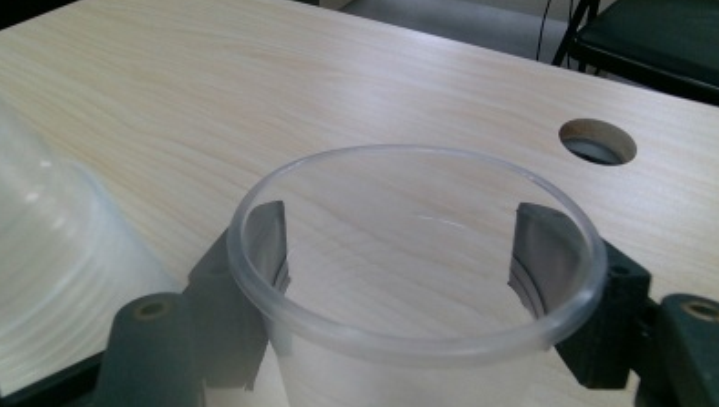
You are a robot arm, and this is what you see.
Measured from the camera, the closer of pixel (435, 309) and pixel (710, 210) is pixel (435, 309).
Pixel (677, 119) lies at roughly 28.4 cm from the camera.
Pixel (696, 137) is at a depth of 27.1 cm.
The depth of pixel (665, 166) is 25.3 cm.
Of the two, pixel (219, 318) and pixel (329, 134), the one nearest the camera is pixel (219, 318).
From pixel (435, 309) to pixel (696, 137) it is 24.1 cm.
